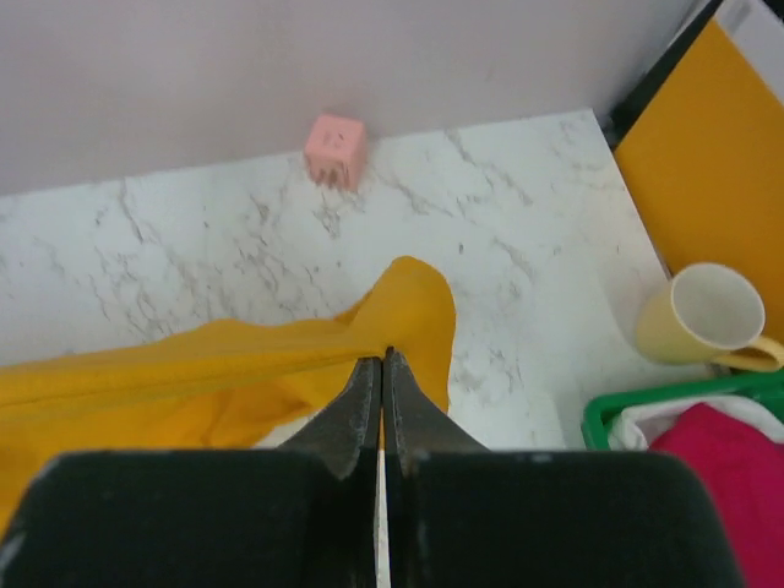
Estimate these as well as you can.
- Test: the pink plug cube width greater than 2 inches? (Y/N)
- Y
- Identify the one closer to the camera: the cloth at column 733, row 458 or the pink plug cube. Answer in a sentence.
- The cloth is the nearer one.
